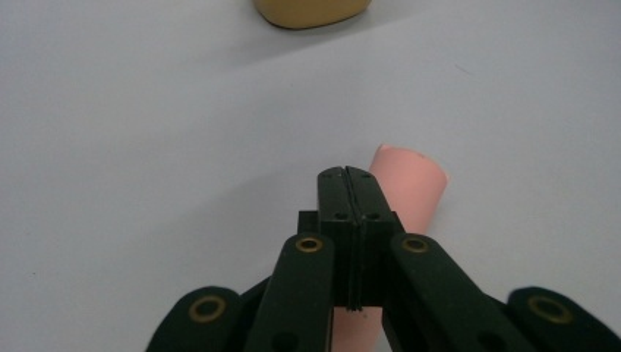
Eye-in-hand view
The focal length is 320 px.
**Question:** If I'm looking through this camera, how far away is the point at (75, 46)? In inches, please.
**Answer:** Roughly 7.3 in from the viewpoint.

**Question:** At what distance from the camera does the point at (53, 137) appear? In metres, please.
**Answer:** The camera is 0.155 m from the point at (53, 137).

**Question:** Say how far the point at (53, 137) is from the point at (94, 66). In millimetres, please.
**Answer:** Estimated: 49 mm.

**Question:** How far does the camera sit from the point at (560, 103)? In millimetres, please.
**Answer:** About 183 mm.

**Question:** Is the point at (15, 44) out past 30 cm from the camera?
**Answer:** Nope.

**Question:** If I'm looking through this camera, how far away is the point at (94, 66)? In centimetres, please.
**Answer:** I'd estimate 17.9 cm.

